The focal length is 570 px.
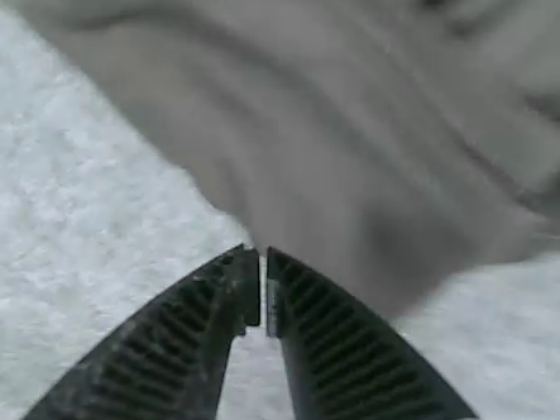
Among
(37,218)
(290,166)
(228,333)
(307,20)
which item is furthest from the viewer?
(37,218)

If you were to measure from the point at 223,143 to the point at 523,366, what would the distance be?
0.13m

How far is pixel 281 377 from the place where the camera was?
225 millimetres

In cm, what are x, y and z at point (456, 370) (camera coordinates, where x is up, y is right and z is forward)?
(-5.9, 6.5, 21.2)

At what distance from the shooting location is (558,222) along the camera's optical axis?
0.17 meters

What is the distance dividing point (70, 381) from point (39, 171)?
115 millimetres

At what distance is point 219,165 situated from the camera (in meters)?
0.17

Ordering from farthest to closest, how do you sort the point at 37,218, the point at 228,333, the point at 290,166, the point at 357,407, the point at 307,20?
1. the point at 37,218
2. the point at 290,166
3. the point at 307,20
4. the point at 228,333
5. the point at 357,407

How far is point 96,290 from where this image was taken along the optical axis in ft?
0.70

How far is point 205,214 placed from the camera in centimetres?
19.0

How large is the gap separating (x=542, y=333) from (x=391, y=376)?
0.13 m

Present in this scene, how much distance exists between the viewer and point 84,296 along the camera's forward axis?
216mm

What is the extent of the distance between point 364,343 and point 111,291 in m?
0.14

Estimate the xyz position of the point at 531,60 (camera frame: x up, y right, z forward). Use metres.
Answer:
(0.039, 0.065, 0.145)

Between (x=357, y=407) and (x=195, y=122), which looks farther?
(x=195, y=122)

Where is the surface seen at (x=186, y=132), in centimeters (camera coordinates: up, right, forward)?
(2.3, -2.8, 17.0)

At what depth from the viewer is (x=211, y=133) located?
0.17 metres

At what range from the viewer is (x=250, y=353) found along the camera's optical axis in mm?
221

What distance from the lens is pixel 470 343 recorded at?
204 millimetres

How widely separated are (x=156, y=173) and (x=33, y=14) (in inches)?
2.24

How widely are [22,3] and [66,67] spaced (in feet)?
0.07

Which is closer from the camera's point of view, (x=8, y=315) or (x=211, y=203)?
(x=211, y=203)

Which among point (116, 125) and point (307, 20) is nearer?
point (307, 20)
